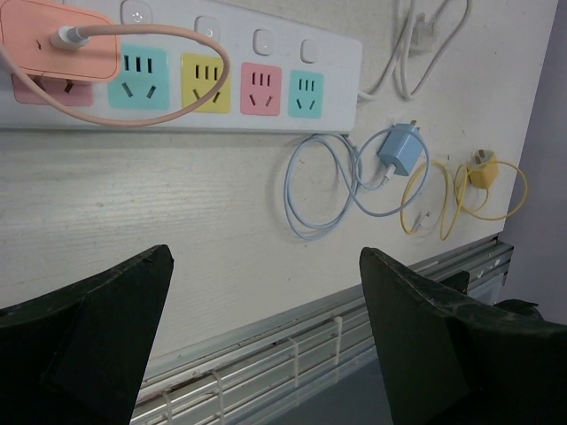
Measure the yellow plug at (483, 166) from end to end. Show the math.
Real size ≈ 5.9 cm
Edges: (483, 150), (483, 189)
Apparent size = 189 − 150 = 39 px
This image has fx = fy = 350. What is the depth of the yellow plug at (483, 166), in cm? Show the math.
Depth = focal length × real size / apparent size = 350 × 5.9 / 39 = 52.9 cm
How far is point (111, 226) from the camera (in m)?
0.235
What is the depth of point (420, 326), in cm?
8.8
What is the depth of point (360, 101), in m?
0.349
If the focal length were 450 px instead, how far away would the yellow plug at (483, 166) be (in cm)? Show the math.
Depth = focal length × real size / apparent size = 450 × 5.9 / 39 = 68.1 cm
